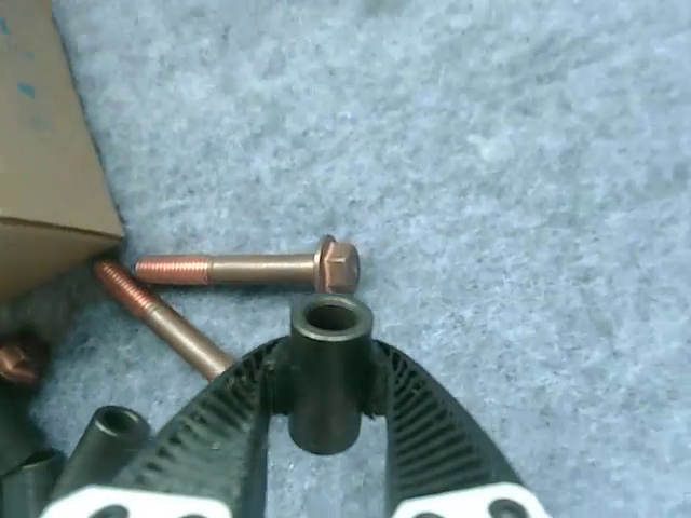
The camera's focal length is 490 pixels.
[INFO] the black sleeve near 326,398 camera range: 11.0 centimetres
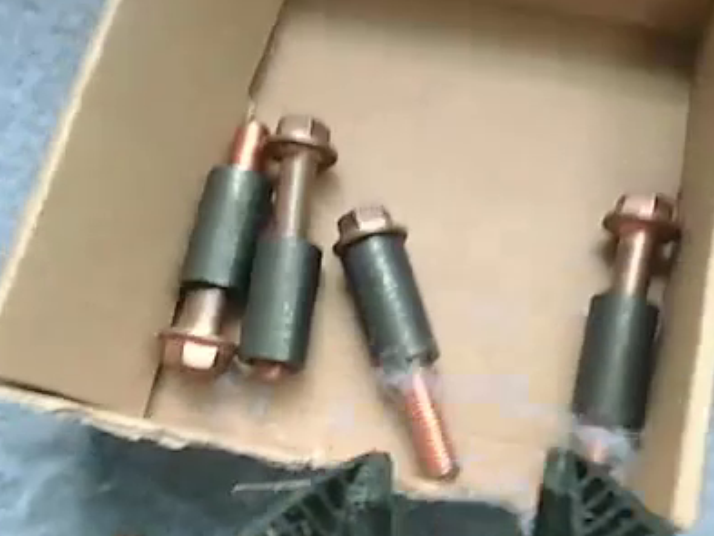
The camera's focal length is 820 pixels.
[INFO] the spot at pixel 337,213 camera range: 23.8 centimetres
